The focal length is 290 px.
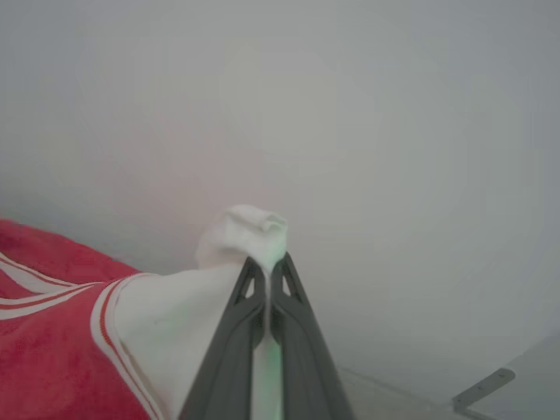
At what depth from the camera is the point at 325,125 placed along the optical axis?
0.924 feet

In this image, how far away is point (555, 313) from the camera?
0.344 m

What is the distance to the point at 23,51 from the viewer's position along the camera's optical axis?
283 mm

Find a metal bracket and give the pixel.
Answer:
[484,388]

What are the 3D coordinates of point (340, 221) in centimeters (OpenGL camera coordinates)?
(6.9, -1.4, -34.0)

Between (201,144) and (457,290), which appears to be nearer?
(201,144)

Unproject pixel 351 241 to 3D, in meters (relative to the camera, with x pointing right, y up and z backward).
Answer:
(0.085, -0.037, -0.353)

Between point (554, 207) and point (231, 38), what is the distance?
1.139 feet

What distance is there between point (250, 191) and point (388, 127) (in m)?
0.157

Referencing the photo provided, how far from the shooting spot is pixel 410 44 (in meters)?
0.237

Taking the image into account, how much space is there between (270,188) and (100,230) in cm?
27.6

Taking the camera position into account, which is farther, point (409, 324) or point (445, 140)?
point (409, 324)

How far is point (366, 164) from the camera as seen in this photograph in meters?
0.298

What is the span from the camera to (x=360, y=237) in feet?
1.139

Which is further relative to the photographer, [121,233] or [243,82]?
[121,233]

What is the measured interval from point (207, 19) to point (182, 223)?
0.778 feet

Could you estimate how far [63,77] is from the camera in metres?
0.293

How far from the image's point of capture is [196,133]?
1.006ft
